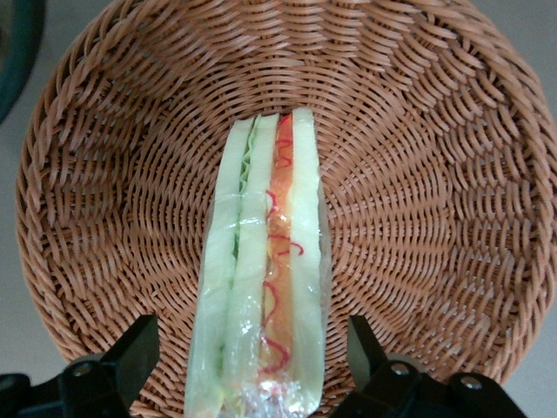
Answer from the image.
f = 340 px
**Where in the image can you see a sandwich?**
(265,261)

